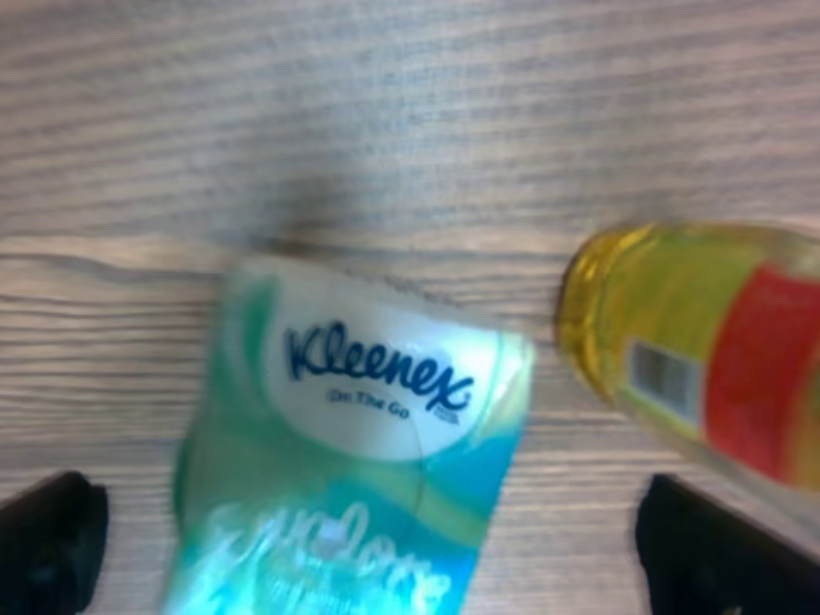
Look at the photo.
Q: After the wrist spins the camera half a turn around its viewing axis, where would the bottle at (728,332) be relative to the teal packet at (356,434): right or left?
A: left
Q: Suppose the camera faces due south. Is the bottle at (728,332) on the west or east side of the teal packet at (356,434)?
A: west
